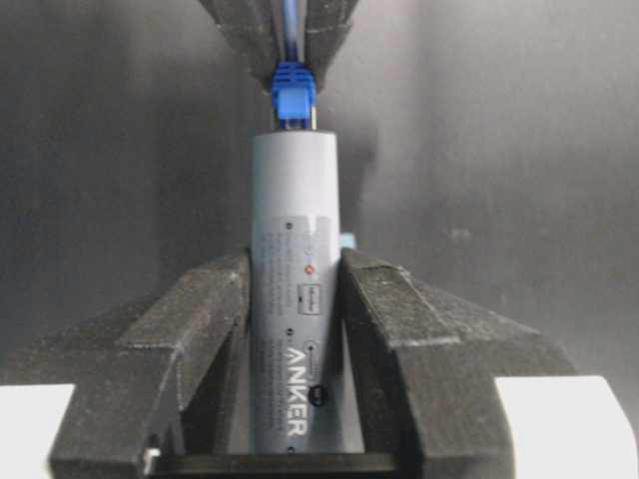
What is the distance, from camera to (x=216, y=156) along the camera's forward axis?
0.642ft

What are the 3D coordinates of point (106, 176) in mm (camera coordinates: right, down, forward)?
(-62, -18, 196)

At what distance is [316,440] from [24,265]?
0.377ft

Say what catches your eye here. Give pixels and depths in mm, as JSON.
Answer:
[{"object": "hub", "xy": [295, 250], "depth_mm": 139}]

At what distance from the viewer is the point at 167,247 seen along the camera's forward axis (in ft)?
0.64

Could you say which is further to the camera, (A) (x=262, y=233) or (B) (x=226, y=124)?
(B) (x=226, y=124)

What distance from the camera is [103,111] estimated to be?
0.20 meters

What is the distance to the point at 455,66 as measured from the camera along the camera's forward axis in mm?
197

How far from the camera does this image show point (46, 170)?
196 mm

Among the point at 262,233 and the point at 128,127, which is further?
the point at 128,127

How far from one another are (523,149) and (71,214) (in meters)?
0.14

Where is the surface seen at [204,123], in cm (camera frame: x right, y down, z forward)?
(-3.2, -3.5, 19.5)

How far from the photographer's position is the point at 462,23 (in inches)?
7.72

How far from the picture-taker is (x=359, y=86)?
0.645 feet

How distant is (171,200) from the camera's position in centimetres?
19.6

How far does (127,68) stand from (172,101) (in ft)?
0.06

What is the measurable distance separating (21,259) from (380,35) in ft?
0.43
